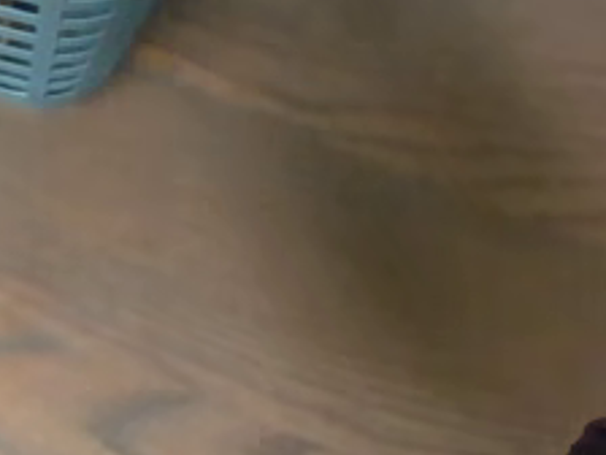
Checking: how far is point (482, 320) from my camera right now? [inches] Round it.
23 in

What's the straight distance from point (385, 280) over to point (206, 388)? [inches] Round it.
5 in

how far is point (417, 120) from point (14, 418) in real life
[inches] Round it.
12 in

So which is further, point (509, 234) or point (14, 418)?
Point (509, 234)

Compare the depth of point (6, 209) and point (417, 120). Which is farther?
Point (417, 120)

